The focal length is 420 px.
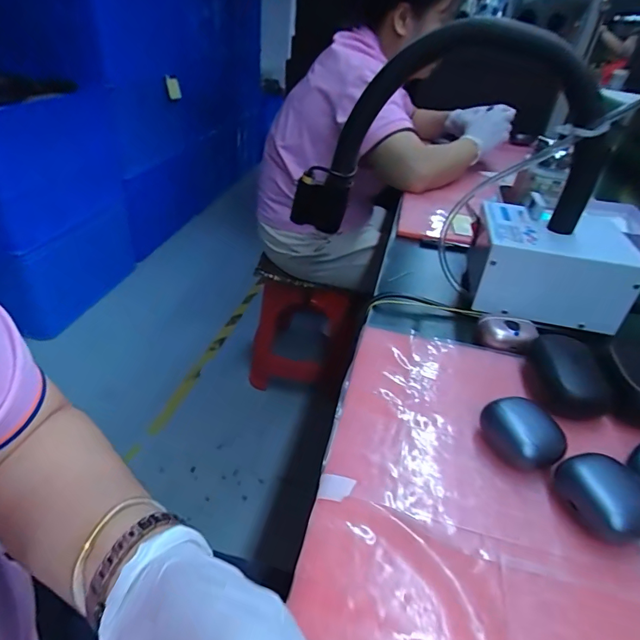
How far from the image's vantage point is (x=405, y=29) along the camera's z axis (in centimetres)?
81.7

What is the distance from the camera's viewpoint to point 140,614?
17.0cm

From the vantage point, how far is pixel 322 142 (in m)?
0.88

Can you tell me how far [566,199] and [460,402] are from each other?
0.26 m

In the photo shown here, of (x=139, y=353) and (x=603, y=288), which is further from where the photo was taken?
(x=139, y=353)

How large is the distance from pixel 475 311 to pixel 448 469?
218 mm

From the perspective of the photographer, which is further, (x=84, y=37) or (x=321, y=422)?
(x=84, y=37)

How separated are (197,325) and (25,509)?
4.826 ft

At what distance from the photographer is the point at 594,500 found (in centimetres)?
26.8

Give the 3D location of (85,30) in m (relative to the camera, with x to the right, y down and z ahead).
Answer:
(-0.816, -1.006, 1.469)

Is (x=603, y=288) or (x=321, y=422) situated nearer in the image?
(x=603, y=288)

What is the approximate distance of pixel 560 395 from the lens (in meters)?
0.35

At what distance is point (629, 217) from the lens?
0.67 metres

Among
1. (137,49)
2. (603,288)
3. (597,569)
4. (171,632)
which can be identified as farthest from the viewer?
(137,49)

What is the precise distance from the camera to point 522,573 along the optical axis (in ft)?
0.83

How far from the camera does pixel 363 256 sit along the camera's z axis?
1.02m

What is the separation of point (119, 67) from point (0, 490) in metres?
1.80

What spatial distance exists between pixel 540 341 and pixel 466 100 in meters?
0.76

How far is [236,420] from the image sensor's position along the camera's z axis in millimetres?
1330

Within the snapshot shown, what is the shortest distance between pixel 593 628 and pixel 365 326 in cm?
28.5

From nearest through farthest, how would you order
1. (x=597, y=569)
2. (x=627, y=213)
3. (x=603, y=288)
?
(x=597, y=569)
(x=603, y=288)
(x=627, y=213)

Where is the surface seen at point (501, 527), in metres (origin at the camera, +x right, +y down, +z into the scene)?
(0.117, 0.134, 0.274)

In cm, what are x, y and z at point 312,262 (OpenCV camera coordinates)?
(-1.8, -14.1, 103.2)
